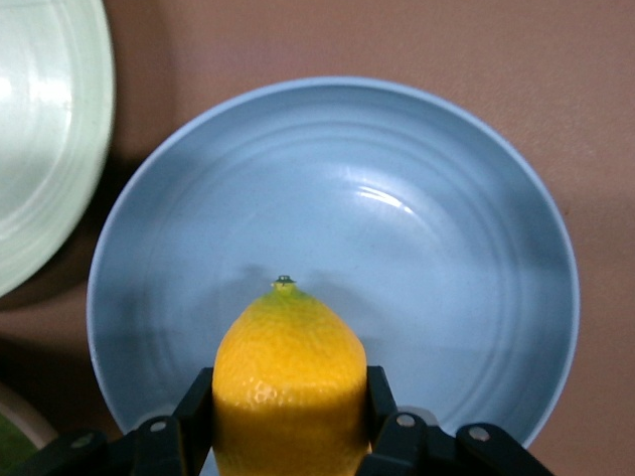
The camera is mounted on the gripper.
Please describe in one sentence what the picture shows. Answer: A black gripper holds a yellow lemon with a greenish tip over a round blue plate on a brown surface, with part of a pale green plate visible at the upper left.
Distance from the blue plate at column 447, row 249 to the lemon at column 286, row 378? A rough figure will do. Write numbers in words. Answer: Ninety-one millimetres
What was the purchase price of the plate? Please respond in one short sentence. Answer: The price cannot be determined from the photo.
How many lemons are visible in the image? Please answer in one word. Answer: One
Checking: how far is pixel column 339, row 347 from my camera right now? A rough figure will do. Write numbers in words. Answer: One hundred thirty millimetres
